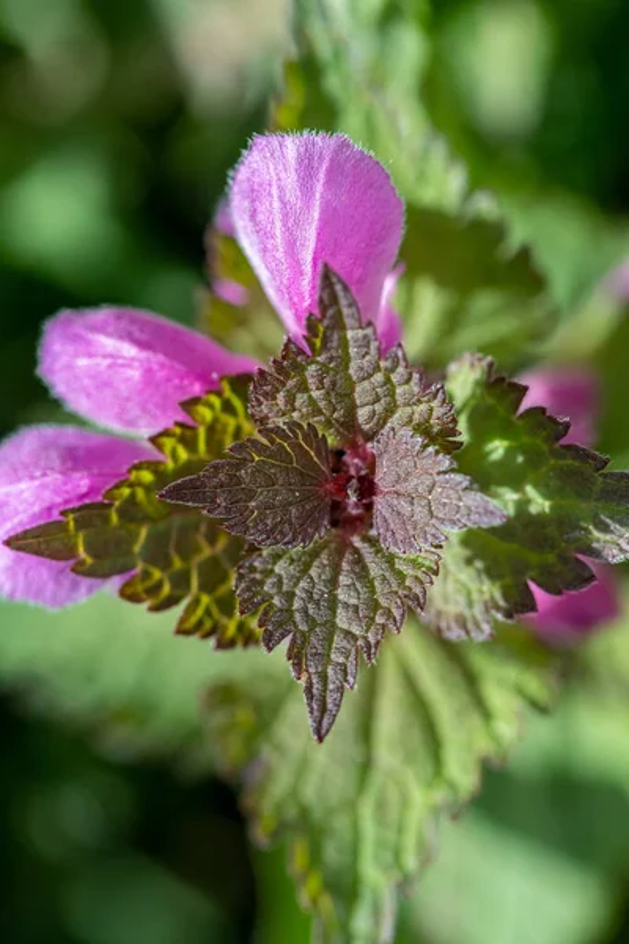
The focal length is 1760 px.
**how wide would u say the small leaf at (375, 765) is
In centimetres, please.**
1.5 cm.

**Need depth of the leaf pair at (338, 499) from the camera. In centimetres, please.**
6.6 cm.

